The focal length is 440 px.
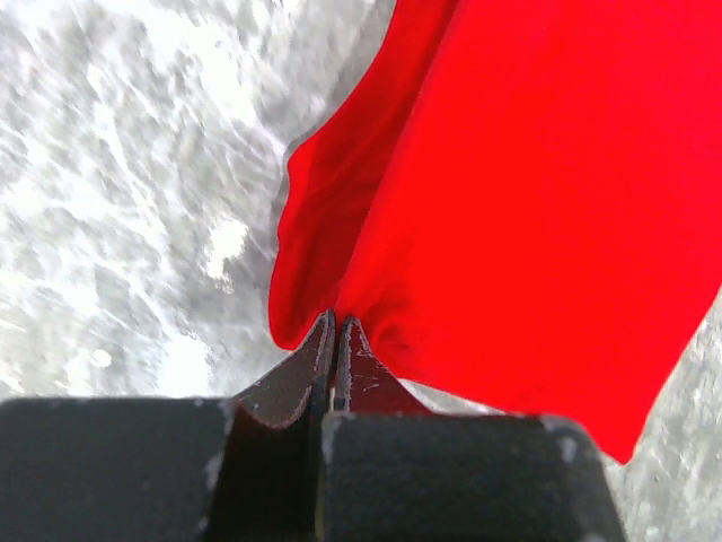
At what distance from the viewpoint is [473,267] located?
0.219 m

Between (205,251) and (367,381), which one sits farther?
(205,251)

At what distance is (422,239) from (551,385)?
11.1 centimetres

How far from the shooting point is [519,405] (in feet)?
0.766

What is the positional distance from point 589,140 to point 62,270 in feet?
0.832

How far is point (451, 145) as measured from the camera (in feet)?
0.636

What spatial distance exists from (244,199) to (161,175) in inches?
1.41

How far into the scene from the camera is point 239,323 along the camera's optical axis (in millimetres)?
204

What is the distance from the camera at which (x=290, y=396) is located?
0.081 metres

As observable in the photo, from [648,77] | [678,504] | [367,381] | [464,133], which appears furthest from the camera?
[678,504]

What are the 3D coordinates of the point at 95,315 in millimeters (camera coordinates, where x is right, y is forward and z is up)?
(-115, 191, -18)

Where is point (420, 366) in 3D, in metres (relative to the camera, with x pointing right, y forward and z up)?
(0.030, 0.218, -0.046)

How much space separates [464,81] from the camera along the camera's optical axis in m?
0.187

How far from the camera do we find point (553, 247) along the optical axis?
22.7 cm

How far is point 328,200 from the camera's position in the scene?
0.197m

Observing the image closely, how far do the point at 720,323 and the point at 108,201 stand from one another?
33.4 cm

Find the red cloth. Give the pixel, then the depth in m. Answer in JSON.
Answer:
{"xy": [508, 203], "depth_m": 0.219}
